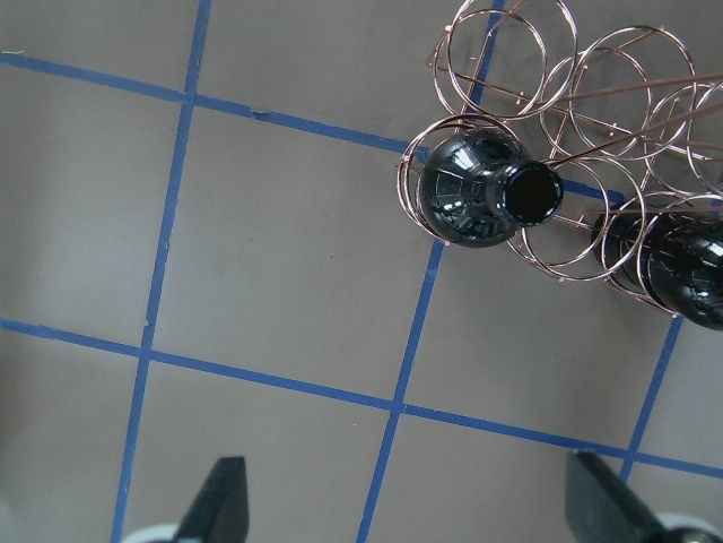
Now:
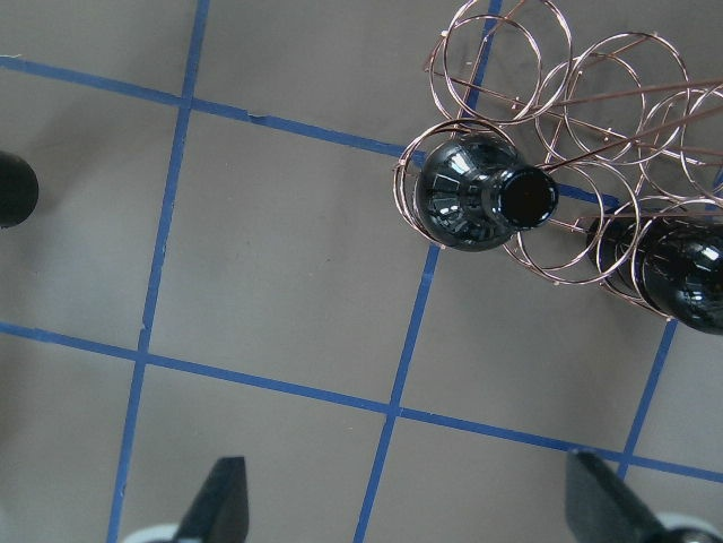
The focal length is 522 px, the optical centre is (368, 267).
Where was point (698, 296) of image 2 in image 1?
[704, 293]
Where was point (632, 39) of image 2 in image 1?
[637, 33]
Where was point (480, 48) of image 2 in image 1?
[484, 42]
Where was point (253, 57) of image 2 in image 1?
[256, 52]
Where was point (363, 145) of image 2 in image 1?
[366, 141]
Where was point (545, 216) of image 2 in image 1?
[549, 212]
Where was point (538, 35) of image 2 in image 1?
[542, 29]
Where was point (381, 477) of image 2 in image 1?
[385, 474]
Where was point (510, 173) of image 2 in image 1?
[514, 168]
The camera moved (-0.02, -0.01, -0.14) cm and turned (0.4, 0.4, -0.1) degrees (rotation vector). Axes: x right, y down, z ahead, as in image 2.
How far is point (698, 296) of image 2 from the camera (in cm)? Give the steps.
Match in image 1: (704, 293)
Lens distortion: small
Without the rotation = (704, 293) rotated by (-0.4, -0.4, 0.1) degrees = (699, 297)
Disparity in x = 699 - 698 = 1 px, too small to triangulate
Depth ≈ 32.0 cm
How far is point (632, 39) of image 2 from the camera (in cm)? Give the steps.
Match in image 1: (637, 33)
Lens distortion: small
Without the rotation = (637, 33) rotated by (-0.4, -0.4, 0.1) degrees = (632, 39)
Disparity in x = 632 - 632 = 0 px, too small to triangulate
Depth ≈ 45.1 cm
